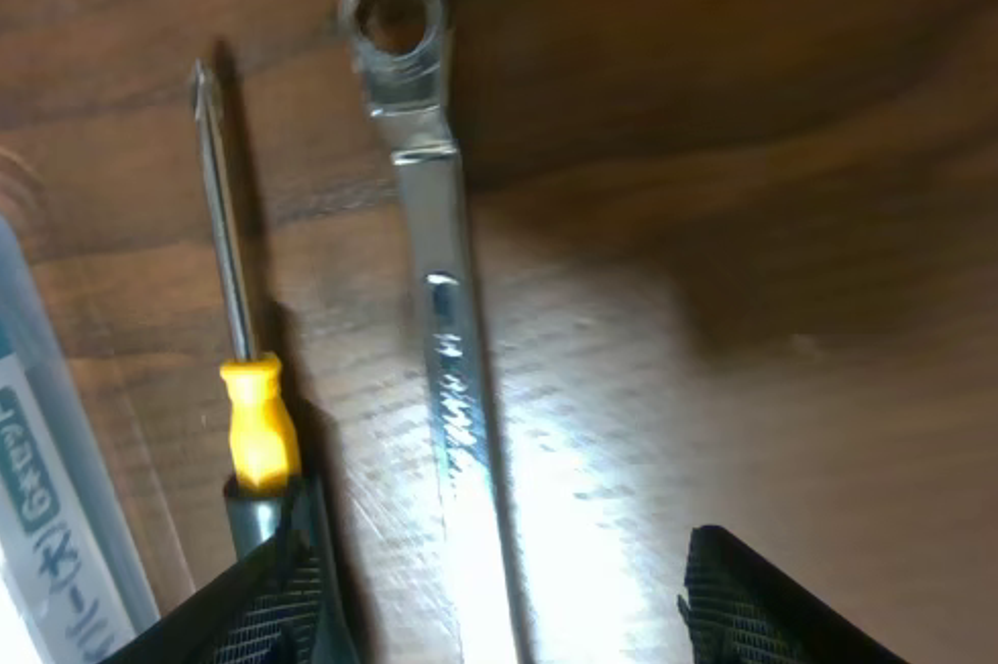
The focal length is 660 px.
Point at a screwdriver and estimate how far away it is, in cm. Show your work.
Position in the image: (263, 434)
Opposite edges: (199, 59), (272, 493)
Span in the image = sqrt((272 - 199)^2 + (493 - 59)^2) = 440 px
Actual span: about 7.7 cm
Depth = focal length * actual span / span in the image = 660 * 7.7 / 440 = 11.6 cm
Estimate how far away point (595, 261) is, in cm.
11.4
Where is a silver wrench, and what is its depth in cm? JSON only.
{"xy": [404, 78], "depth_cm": 10.2}
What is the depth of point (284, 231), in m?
0.119
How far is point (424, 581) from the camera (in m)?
0.140
